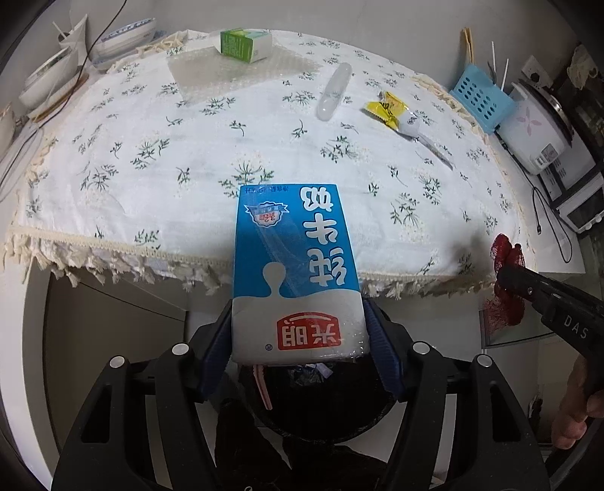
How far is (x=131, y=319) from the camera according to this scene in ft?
1.293

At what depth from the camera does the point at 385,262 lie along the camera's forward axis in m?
0.188

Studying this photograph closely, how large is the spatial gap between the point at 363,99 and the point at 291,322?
1.094ft

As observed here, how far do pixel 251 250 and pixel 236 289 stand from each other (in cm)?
2.2

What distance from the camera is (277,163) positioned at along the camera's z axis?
0.673ft

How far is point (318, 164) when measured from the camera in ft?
0.701

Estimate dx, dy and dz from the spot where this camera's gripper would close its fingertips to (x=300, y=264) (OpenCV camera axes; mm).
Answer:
(0, -27, -15)

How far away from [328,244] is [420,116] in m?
0.347

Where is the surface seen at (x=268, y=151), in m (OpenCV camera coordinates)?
(-0.030, -0.094, 0.210)

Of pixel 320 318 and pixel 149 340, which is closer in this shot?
pixel 320 318

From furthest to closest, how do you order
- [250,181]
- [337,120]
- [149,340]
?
1. [149,340]
2. [337,120]
3. [250,181]

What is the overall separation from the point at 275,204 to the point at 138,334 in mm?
515

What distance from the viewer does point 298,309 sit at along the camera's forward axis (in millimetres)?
103

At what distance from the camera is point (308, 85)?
0.902 feet

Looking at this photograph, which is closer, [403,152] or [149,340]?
[403,152]

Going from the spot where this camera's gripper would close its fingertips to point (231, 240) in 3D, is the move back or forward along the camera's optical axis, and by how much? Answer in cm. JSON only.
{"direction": "forward", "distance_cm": 4.0}

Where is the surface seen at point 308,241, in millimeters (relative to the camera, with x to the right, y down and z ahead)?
(5, -4, 123)

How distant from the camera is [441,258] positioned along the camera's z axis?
7.88 inches

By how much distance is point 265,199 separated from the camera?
13.5 cm

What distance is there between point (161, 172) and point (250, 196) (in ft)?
0.381

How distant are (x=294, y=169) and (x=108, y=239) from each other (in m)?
0.180

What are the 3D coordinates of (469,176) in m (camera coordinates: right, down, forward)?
(0.259, -0.111, 0.274)

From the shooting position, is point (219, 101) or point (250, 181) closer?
point (250, 181)

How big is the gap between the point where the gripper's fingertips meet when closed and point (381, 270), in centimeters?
9.3

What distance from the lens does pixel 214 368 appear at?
0.073 meters

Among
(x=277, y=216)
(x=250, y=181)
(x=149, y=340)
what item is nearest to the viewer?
(x=277, y=216)

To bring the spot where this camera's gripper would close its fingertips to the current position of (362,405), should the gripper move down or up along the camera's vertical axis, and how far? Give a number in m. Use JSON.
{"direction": "down", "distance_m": 0.278}
